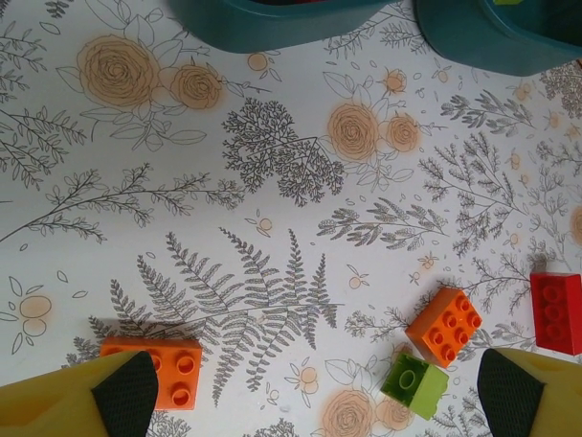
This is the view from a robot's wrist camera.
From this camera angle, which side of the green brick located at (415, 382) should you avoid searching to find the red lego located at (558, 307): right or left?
left

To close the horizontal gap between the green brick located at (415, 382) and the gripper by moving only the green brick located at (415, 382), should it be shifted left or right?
left

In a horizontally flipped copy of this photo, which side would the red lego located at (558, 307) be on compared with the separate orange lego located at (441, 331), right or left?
left

